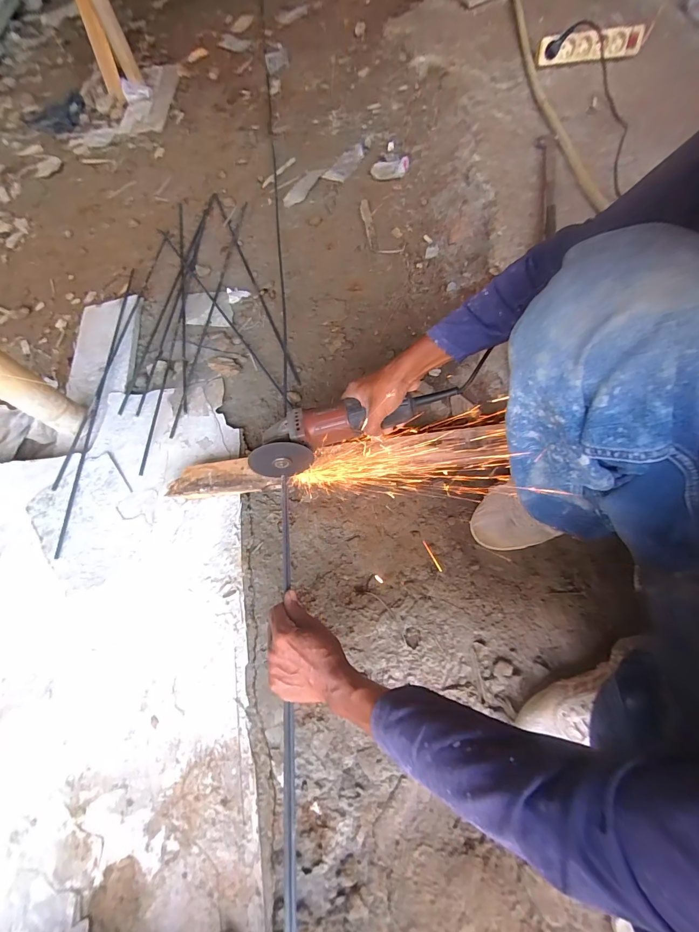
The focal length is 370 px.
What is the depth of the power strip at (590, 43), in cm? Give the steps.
Edge pixels: (537, 50), (646, 39)
Physical span ≈ 30.2 cm
Span in the image = √((646 - 537)² + (50 - 39)²) = 110 px
Distance = focal length · physical span / span in the image = 370 · 30.2 / 110 = 101.6 cm
